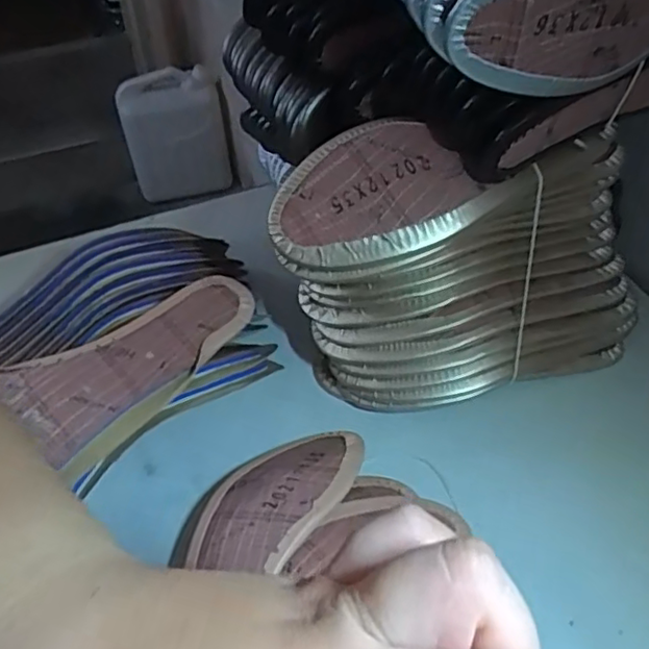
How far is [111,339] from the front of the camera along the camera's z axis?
40.9cm

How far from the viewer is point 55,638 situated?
15.5cm

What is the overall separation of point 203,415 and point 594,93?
328mm

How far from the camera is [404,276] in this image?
0.383 metres

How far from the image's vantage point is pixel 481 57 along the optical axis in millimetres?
251

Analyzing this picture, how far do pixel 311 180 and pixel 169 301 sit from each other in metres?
0.156

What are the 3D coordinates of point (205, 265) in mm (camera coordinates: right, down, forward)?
(-85, -44, 463)

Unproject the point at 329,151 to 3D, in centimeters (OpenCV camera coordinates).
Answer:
(0.3, -9.3, 33.7)

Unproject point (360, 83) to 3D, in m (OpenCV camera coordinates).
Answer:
(0.020, -0.133, 0.347)

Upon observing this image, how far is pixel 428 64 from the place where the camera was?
0.312 m

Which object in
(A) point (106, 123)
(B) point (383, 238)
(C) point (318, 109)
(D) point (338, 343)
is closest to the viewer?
(B) point (383, 238)

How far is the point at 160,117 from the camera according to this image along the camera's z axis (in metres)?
1.707

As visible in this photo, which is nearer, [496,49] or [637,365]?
[496,49]

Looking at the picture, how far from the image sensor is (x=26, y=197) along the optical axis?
72.67 inches

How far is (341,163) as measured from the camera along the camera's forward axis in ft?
1.100

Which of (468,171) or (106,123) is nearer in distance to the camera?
(468,171)

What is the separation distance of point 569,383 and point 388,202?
216mm

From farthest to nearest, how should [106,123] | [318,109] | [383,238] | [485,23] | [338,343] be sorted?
[106,123]
[338,343]
[318,109]
[383,238]
[485,23]

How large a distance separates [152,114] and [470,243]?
1.529 metres

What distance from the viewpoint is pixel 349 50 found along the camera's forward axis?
342 mm

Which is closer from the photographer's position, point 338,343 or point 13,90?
point 338,343

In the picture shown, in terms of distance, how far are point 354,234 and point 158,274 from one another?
0.187m

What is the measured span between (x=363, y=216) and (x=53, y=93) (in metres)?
1.785
